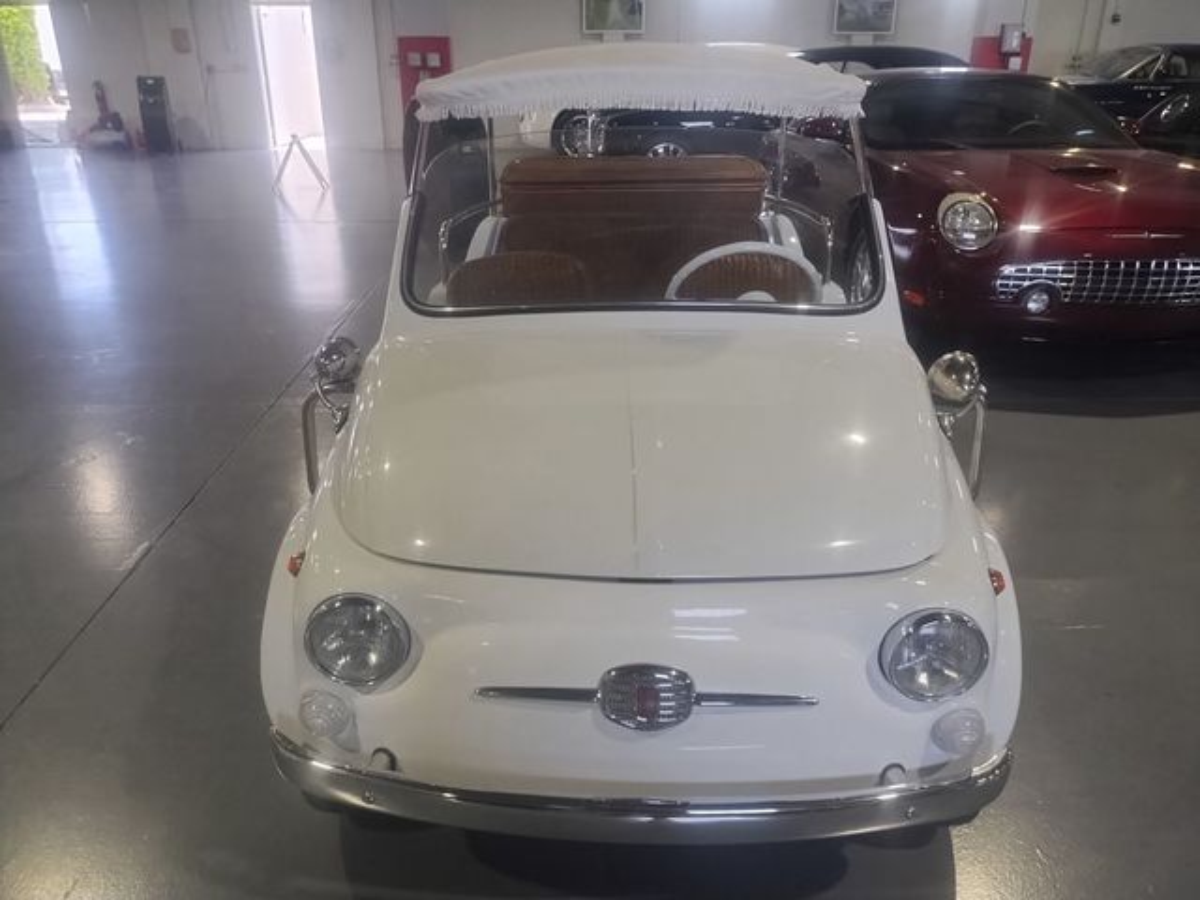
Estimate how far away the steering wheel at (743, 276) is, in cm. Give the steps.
Edge pixels: (669, 282), (822, 284)
Physical size ≈ 39.6 cm
Size in the image = √((822 - 669)² + (284 - 282)²) = 153 px
Focal length ≈ 870 px
Depth = focal length × physical size / size in the image = 870 × 39.6 / 153 = 225.2 cm
